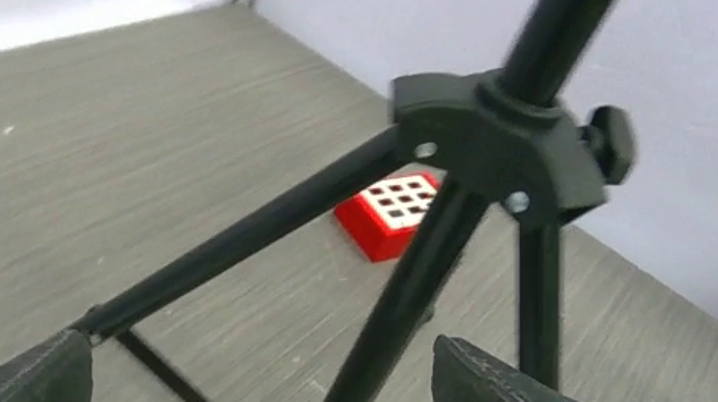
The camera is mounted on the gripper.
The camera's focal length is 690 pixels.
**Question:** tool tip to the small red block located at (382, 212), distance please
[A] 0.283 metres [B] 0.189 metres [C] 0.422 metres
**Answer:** C

